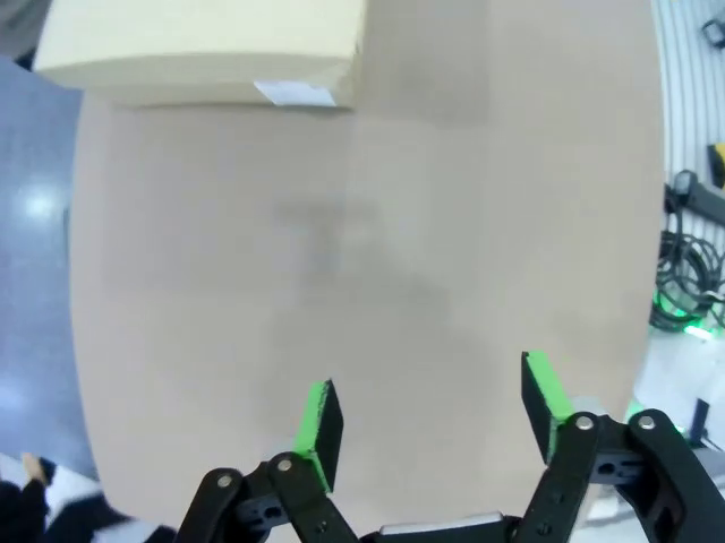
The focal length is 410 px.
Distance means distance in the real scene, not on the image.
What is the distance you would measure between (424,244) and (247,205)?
0.15m

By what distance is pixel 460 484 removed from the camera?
37.7 cm

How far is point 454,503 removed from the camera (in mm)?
381

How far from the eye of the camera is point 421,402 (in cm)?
35.9

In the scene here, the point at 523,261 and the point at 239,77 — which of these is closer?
the point at 239,77

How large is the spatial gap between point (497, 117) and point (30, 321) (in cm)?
170.5

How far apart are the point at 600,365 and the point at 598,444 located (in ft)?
1.05

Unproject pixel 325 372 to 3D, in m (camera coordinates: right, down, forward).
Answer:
(-0.040, 0.072, 0.352)

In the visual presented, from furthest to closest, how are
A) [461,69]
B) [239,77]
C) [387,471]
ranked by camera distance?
[387,471]
[461,69]
[239,77]

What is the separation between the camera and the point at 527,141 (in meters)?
0.32

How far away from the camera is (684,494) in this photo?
66 millimetres

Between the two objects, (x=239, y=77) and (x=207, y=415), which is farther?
(x=207, y=415)

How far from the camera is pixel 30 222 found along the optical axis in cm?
113.8

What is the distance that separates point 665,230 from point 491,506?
1.300ft

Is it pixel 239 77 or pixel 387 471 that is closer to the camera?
pixel 239 77

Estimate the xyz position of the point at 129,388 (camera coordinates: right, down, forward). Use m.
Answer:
(-0.242, 0.098, 0.355)

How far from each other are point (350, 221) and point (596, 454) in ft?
0.90

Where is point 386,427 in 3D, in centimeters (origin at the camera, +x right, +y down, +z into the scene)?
(1.5, 12.5, 36.3)

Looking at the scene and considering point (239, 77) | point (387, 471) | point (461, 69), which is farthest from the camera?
point (387, 471)

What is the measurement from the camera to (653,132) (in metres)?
0.32

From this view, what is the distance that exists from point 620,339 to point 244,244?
14.35 inches

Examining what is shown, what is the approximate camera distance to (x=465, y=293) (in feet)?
1.12

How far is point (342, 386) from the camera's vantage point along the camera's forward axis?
0.35 meters
